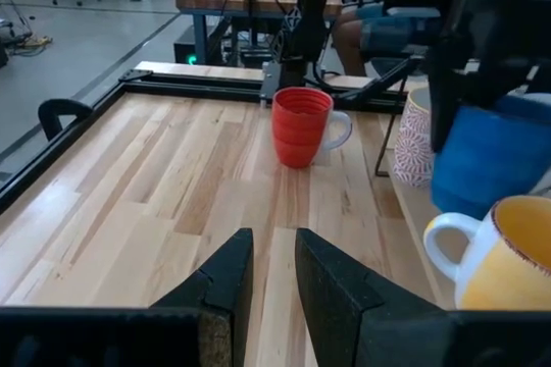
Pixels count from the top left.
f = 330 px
Approach-axis distance from fingertips to the red mug at [310, 121], please.
1. 29 inches
2. 14 inches
Answer: 2
In the image from the wrist camera, what shift lines the gripper up on the yellow-lined mug at [512, 274]?
1. 7 inches right and 3 inches down
2. 7 inches left and 3 inches up
3. 7 inches right and 3 inches up
4. 7 inches left and 3 inches down
Answer: 1
left or right to line up w/ the blue mug at [507, 139]?
1. right
2. left
Answer: 1
Tell me if the red mug at [310, 121] is further right than the fingers.
1. Yes
2. No
Answer: 1
Looking down the gripper's axis, how far ahead of the tips is the blue mug at [507, 139]?
1. 6 inches
2. 9 inches
Answer: 1
Determine if the end effector, advanced 7.2 inches along its pointing direction, would still be short of the yellow-lined mug at [512, 274].
1. Yes
2. No
Answer: 2
